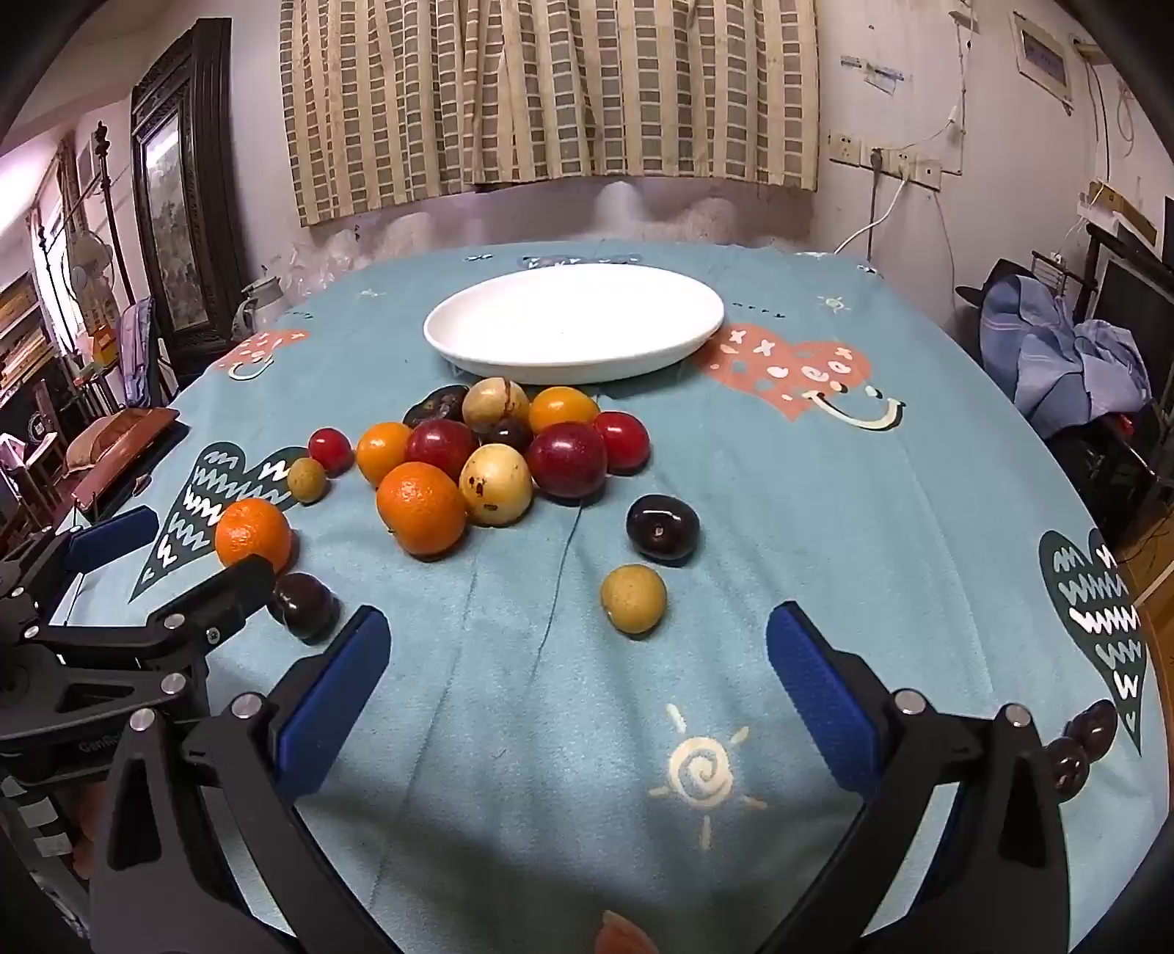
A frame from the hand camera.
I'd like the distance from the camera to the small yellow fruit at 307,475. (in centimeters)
23.7 centimeters.
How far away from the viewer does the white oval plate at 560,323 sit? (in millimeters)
Estimated at 402 millimeters.
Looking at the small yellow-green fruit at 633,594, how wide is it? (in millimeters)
Probably around 25 millimeters.
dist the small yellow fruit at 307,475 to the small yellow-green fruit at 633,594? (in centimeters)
About 20.4 centimeters, straight-line.
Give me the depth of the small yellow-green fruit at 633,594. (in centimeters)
16.4 centimeters.
